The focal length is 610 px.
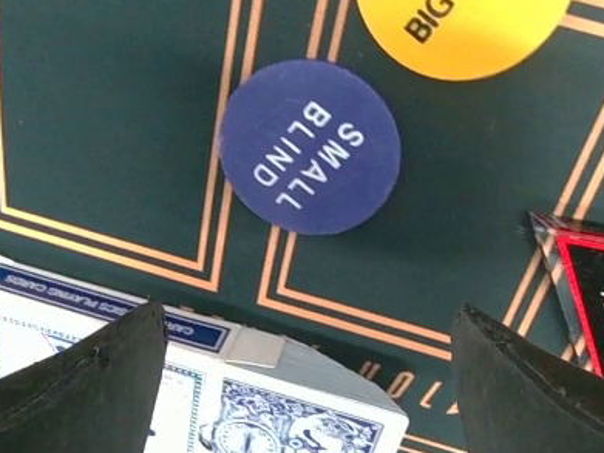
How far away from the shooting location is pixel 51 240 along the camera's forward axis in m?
0.195

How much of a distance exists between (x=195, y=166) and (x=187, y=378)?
0.065 meters

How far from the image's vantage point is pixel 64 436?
9.1 centimetres

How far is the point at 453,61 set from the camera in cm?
14.0

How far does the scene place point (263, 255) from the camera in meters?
0.181

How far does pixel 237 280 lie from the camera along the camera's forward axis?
18.7 cm

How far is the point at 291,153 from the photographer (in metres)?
0.160

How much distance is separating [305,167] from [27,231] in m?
0.097

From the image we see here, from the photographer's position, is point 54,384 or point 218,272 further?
point 218,272

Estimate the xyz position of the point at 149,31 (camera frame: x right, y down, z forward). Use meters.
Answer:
(-0.039, -0.050, 0.156)

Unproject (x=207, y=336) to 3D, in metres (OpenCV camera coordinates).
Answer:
(-0.029, 0.034, 0.185)

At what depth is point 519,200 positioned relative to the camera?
0.156 meters

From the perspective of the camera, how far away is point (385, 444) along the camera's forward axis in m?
0.182

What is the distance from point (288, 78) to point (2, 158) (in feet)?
0.311

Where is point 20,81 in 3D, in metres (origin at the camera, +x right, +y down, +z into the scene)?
(-0.079, -0.041, 0.171)

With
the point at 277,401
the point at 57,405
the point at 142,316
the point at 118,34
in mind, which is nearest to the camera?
the point at 57,405

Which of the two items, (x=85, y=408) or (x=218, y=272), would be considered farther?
(x=218, y=272)

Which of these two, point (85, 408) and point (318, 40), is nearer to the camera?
point (85, 408)

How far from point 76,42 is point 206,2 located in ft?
0.128

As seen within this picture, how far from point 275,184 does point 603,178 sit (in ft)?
0.274

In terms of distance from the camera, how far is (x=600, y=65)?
0.451 feet

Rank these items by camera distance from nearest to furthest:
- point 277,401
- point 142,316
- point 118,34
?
point 142,316 → point 118,34 → point 277,401

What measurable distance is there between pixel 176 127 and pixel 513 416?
0.113m
